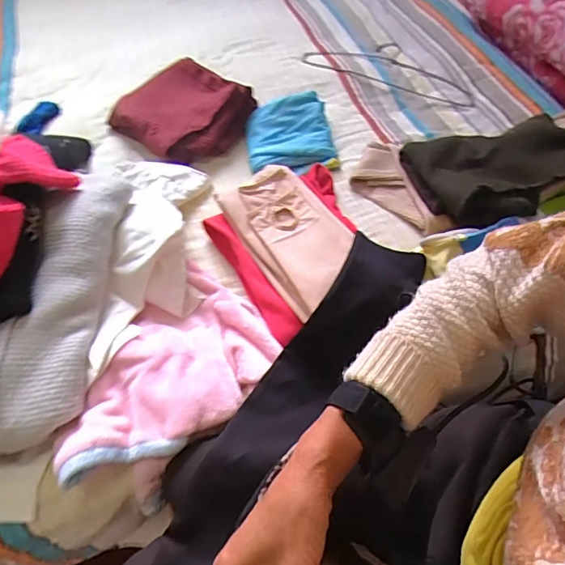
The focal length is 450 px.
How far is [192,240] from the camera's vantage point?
732 millimetres

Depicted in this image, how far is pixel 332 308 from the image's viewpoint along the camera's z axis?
1.935 ft

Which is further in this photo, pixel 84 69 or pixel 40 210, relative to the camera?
pixel 84 69

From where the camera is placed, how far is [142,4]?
3.495 ft

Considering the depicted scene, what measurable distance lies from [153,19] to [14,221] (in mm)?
709

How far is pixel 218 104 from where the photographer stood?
2.686 feet

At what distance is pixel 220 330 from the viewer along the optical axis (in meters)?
0.627

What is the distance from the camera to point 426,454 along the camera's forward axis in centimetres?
35.2

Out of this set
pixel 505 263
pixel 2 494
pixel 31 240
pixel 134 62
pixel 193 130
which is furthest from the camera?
pixel 134 62

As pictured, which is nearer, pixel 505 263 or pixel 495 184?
pixel 505 263

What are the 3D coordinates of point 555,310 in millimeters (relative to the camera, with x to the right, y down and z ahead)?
(200, 20, 331)

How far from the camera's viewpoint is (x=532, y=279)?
319 millimetres

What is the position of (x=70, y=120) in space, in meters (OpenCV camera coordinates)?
(-0.408, -0.313, 0.872)

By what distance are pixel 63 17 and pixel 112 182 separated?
0.792m

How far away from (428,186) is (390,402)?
1.548ft

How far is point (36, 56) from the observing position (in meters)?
1.227

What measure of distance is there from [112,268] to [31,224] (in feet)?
0.367

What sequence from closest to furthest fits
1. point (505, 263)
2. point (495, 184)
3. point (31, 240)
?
point (505, 263) < point (31, 240) < point (495, 184)

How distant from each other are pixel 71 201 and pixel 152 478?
0.380m

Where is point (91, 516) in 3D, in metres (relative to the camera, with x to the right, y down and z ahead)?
(-0.230, 0.281, 0.543)

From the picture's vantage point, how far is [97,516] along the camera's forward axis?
0.548 meters

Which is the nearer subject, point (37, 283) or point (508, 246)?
point (508, 246)

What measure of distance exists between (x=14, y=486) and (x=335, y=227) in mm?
518
